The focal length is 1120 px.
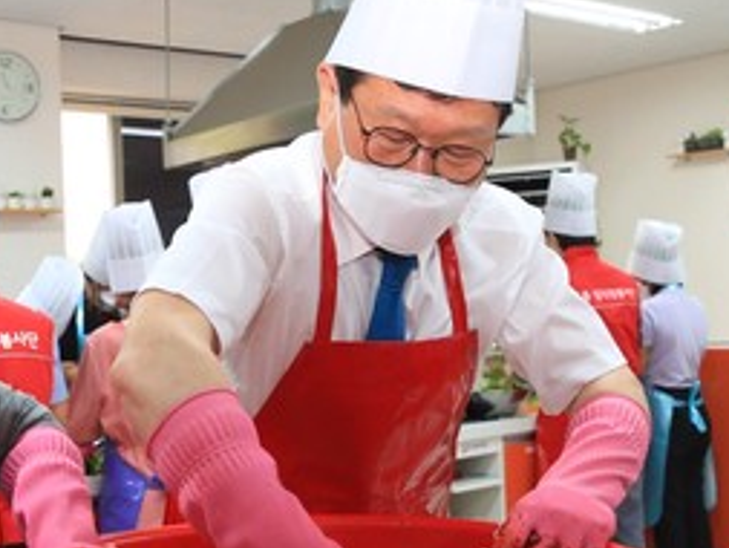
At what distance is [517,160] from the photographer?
10.3 meters

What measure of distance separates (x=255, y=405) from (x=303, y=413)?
2.7 inches

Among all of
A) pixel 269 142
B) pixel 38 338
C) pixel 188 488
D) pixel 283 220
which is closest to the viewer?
pixel 188 488

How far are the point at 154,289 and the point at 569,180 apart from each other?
14.2 feet

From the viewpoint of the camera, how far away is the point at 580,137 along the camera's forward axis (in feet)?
30.1

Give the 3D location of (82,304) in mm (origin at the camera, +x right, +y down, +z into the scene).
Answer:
(-1256, 134, 4888)

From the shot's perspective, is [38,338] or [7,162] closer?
[38,338]

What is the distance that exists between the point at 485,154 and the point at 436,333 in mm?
298

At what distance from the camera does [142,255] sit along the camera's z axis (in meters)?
4.50

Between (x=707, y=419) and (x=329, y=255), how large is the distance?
475cm

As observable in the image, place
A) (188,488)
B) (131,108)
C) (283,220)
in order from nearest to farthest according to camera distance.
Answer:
(188,488) → (283,220) → (131,108)

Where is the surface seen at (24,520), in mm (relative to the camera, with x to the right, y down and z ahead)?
(-369, 268, 1181)

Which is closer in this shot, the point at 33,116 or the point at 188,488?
the point at 188,488

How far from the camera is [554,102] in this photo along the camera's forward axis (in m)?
9.49

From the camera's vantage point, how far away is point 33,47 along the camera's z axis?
6404 millimetres

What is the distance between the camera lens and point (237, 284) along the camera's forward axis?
50.8 inches

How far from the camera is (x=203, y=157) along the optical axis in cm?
516

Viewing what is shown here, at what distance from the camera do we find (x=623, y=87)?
9006 mm

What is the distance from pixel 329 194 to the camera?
1439mm

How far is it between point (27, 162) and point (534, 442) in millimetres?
3264

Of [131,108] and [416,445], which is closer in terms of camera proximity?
[416,445]

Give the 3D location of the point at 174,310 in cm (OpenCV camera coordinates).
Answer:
(-20, 4, 119)

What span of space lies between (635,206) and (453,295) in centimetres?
771
